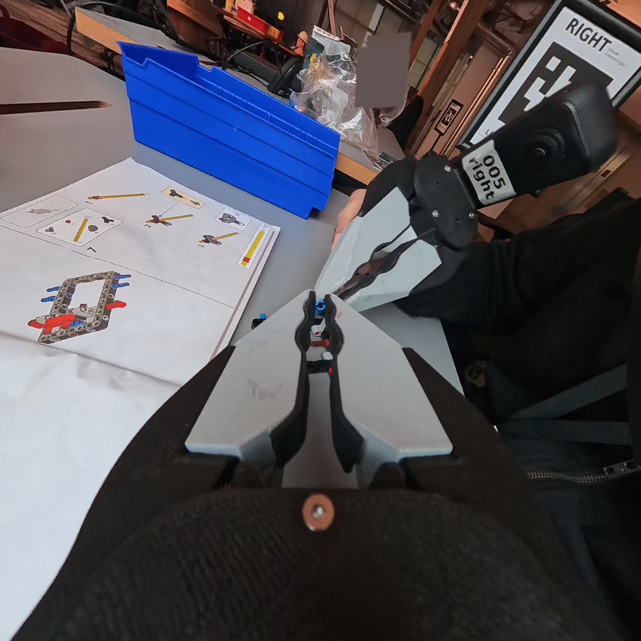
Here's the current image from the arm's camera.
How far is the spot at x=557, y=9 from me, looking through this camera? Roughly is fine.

0.56m

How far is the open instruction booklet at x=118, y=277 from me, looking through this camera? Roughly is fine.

0.21m

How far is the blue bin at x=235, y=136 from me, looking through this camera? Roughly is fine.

0.36m

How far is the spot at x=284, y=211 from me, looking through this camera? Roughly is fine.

0.43m

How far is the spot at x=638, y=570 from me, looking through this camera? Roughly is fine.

0.18m

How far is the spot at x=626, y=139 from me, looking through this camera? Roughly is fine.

3.90m

